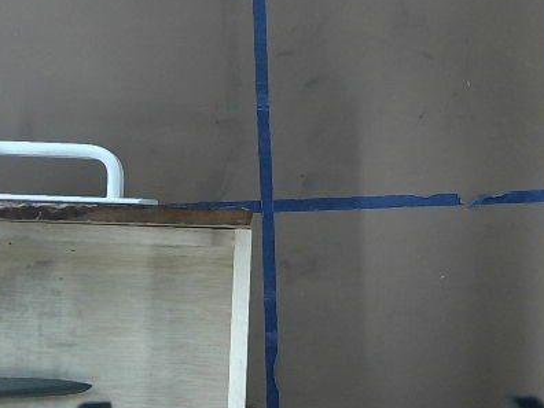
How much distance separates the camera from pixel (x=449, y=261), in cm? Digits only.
51.3

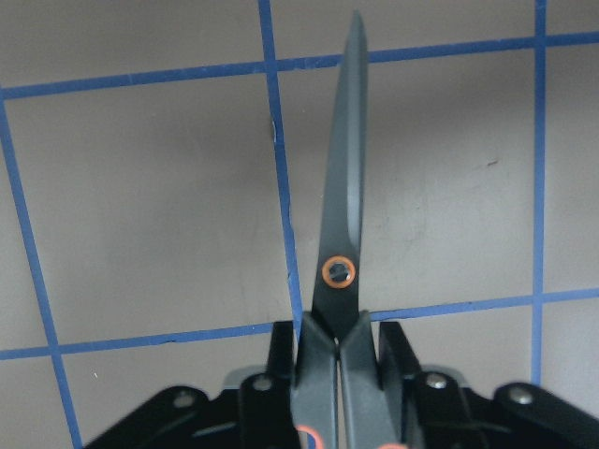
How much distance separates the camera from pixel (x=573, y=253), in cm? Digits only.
41.3

